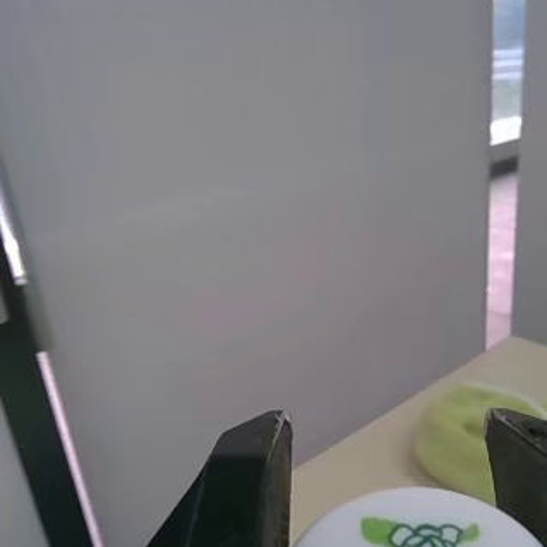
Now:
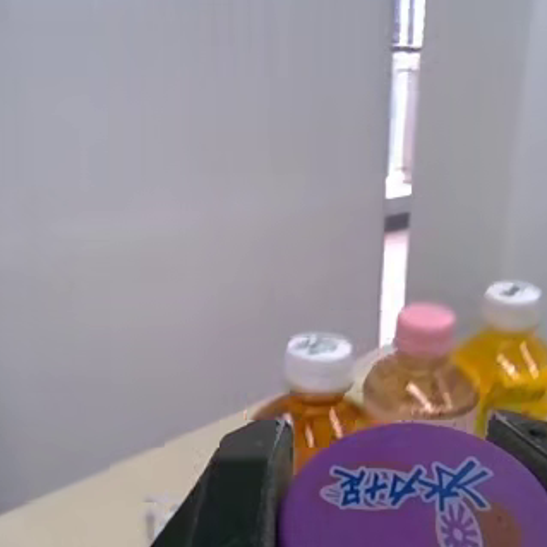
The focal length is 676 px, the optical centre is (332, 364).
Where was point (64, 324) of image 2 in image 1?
[176, 351]
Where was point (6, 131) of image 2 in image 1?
[107, 149]
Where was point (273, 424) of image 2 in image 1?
on the gripper
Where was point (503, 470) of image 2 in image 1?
on the gripper
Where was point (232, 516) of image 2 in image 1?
on the gripper
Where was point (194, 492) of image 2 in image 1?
on the gripper
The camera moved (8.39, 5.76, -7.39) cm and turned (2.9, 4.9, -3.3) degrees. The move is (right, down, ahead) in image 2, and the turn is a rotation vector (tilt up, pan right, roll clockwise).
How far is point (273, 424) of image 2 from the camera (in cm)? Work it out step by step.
Same point in image 1: it moves with the camera, so can't triangulate
Estimated depth ~ 8.9 cm
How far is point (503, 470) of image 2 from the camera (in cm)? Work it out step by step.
Same point in image 1: it moves with the camera, so can't triangulate
Estimated depth ~ 7.8 cm
